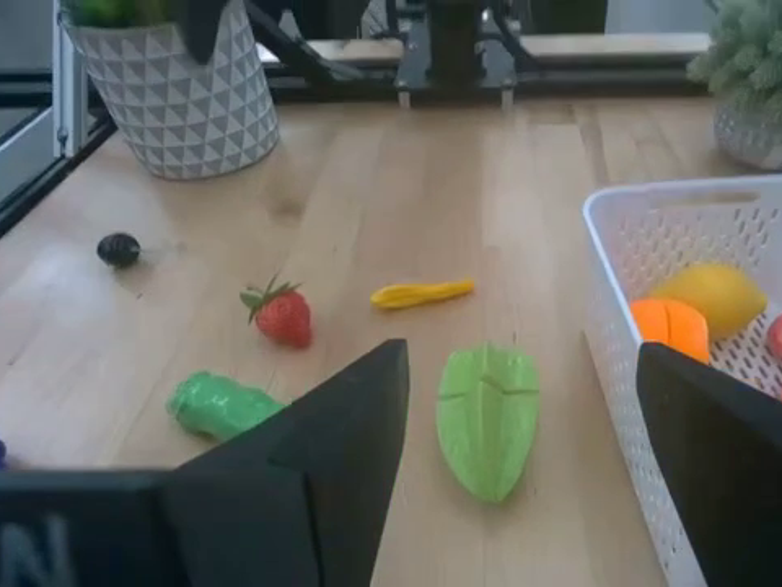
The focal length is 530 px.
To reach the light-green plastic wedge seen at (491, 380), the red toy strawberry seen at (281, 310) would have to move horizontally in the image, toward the right.
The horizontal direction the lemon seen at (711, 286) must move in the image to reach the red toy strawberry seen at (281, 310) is left.
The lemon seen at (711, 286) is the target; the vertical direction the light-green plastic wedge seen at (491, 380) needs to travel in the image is up.
